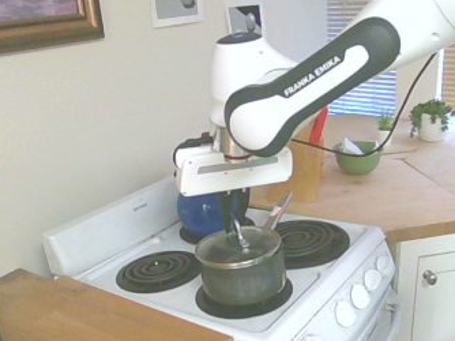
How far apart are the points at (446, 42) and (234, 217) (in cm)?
47.1
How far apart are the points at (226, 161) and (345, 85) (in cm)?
29.2
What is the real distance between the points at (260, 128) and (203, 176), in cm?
21.1
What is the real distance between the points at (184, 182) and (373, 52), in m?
0.383
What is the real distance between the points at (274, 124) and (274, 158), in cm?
22.2
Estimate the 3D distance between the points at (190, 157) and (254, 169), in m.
0.116
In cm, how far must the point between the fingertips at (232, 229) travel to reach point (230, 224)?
2.4
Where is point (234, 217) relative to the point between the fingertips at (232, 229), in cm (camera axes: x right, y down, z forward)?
0.5, -2.2, -2.0
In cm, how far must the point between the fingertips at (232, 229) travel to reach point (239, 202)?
6.6
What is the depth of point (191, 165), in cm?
87.0
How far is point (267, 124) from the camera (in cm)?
69.9
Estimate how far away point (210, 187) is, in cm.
90.6
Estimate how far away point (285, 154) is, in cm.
91.0
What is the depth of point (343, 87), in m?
0.648
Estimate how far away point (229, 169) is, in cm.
89.9
